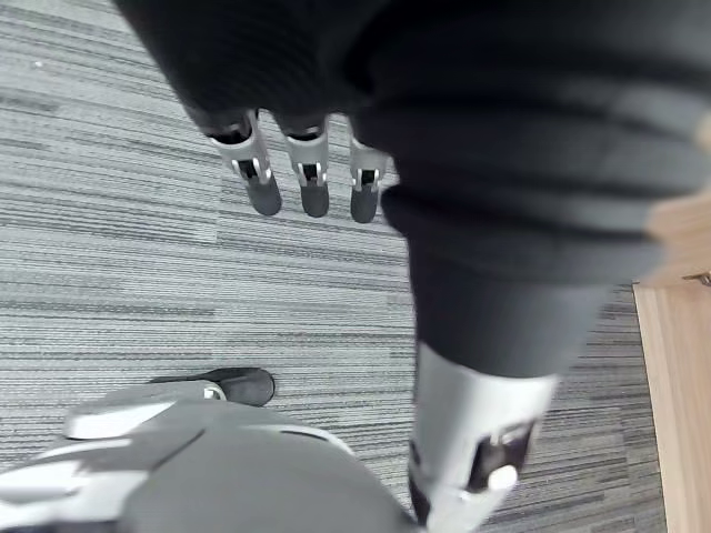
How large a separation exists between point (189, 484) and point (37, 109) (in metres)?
0.705

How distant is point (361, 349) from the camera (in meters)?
0.645

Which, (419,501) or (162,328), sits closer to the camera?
(419,501)

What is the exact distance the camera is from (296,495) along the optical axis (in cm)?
9.9

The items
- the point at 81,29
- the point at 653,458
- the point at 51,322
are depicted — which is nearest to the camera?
the point at 51,322

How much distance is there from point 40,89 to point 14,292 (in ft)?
1.070

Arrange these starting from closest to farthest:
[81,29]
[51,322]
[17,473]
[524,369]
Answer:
[524,369] < [17,473] < [51,322] < [81,29]

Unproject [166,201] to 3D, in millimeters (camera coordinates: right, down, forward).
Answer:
(-335, -124, 568)

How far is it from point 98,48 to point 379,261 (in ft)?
2.016

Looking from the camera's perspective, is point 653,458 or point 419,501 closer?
point 419,501

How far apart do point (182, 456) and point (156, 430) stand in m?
0.038

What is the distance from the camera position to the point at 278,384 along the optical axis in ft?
1.917

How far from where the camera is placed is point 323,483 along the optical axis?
10.8 centimetres

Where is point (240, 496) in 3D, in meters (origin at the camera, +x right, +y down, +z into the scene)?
(-0.035, 0.063, 0.096)

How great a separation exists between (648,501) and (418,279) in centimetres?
119.1

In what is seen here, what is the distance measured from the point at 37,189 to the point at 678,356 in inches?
55.01

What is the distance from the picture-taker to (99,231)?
528 millimetres

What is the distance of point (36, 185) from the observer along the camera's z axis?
50.8 cm

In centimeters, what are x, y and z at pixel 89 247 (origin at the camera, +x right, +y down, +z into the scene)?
(-42.5, -4.3, 52.0)

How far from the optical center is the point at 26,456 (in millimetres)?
453

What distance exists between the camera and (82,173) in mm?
532

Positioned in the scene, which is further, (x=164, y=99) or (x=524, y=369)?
(x=164, y=99)

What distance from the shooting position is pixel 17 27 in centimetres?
52.9
